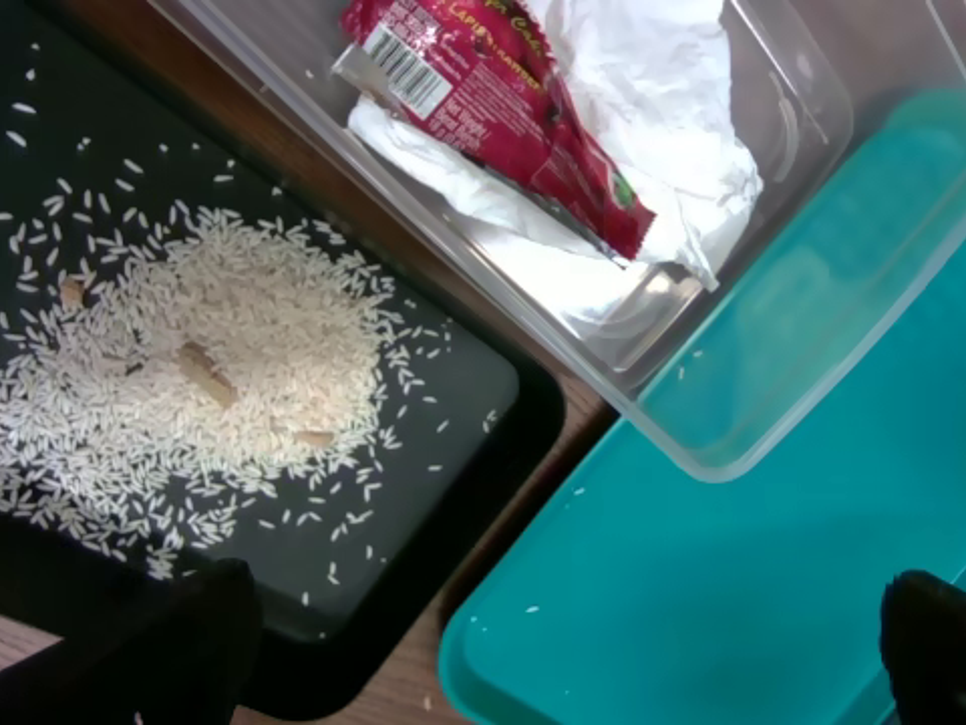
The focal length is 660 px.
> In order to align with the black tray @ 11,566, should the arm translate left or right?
Left.
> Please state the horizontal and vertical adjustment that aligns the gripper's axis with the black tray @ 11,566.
Left by 22.2 cm; down by 11.2 cm.
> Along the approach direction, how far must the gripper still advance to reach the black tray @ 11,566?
12.3 cm.
